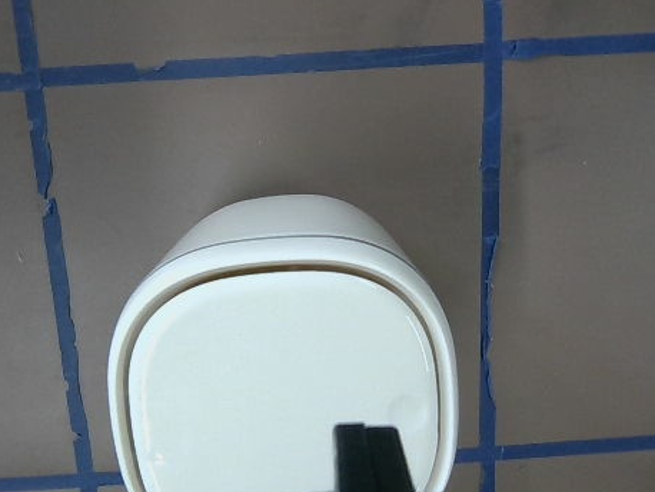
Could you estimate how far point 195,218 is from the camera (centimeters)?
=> 36.4 cm
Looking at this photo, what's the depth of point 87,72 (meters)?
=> 0.340 m
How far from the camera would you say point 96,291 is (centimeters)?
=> 37.3 cm
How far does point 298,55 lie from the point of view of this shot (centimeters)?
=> 34.3 cm
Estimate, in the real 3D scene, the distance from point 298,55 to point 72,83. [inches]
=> 4.7 in
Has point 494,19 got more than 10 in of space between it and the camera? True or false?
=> true
